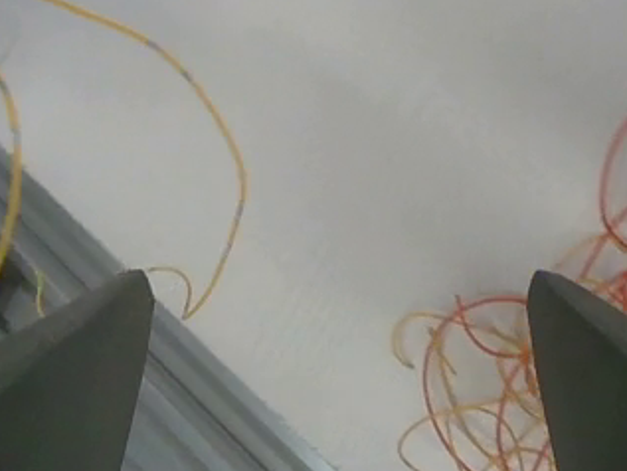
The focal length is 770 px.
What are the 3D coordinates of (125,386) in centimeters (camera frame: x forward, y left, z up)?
(13.7, 3.3, -2.6)

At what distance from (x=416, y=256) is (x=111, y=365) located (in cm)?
25.3

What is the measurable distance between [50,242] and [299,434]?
19.2 centimetres

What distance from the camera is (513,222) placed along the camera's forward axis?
347 mm

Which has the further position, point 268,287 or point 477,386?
point 268,287

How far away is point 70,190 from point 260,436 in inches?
7.17

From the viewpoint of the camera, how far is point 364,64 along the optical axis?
0.38 meters

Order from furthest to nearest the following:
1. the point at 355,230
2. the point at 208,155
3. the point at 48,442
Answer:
the point at 208,155, the point at 355,230, the point at 48,442

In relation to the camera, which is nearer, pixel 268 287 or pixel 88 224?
pixel 268 287

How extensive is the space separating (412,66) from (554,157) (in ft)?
0.27

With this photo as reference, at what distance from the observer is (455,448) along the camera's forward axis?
35.7cm

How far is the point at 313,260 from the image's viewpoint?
390 millimetres

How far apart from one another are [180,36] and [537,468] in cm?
28.7

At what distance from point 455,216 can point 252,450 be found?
162mm

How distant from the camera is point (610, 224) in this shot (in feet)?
1.08

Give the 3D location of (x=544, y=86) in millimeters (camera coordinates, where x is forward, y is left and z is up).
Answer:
(342, -104, 67)

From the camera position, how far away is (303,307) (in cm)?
39.2

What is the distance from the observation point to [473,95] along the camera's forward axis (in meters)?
0.36

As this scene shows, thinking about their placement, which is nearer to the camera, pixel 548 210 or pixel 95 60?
pixel 548 210

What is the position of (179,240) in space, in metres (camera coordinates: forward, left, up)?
(0.424, 0.073, -0.002)

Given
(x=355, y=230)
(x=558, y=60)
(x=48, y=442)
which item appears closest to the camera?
(x=48, y=442)

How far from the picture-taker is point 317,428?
0.39m

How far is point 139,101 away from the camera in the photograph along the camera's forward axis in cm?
43.7
